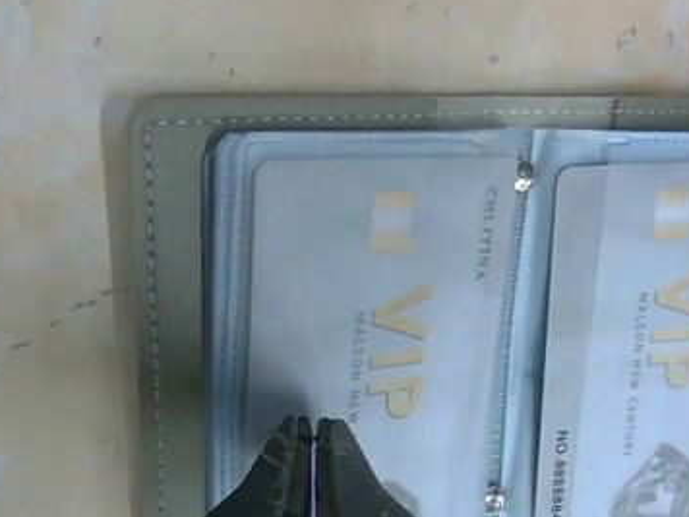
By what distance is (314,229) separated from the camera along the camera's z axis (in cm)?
14.7

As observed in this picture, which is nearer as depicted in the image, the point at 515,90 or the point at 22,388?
the point at 22,388

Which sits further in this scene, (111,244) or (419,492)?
(419,492)

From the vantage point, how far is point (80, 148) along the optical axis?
13.3 cm

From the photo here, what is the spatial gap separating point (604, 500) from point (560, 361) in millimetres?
38

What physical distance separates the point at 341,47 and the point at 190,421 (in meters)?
0.072

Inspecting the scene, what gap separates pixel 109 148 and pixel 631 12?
4.48 inches

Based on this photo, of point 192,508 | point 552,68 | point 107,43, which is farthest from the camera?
point 552,68

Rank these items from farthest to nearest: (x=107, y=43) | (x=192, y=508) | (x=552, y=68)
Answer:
(x=552, y=68), (x=192, y=508), (x=107, y=43)

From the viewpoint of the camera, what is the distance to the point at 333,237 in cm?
14.9

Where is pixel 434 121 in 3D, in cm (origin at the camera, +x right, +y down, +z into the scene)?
(1.7, -2.6, 16.2)

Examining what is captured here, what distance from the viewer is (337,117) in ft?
0.502

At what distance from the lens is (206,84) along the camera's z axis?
0.141 metres

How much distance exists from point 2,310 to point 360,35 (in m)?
0.078

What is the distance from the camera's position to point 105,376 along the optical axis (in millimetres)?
142

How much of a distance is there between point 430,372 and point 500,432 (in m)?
0.026

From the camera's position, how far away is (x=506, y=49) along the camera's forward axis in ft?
0.552

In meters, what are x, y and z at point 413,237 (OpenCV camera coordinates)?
(0.012, -0.004, 0.156)

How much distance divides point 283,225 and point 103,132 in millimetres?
33

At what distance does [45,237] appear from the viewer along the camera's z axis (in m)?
0.133

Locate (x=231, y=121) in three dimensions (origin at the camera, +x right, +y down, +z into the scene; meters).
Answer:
(-0.019, -0.023, 0.144)

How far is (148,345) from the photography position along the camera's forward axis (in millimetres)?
144
